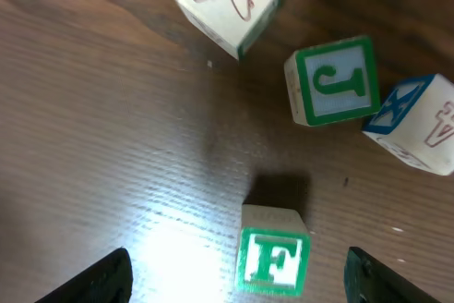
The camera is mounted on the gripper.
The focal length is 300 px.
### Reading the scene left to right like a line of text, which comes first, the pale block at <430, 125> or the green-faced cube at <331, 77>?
the green-faced cube

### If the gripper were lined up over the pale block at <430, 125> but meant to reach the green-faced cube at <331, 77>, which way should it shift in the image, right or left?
left

